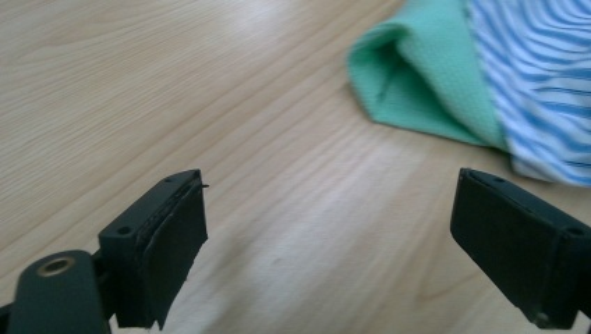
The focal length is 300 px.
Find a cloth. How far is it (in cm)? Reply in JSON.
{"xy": [446, 77], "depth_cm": 14.3}
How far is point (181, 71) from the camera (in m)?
0.170
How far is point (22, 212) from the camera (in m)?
0.134
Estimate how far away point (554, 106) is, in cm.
15.4
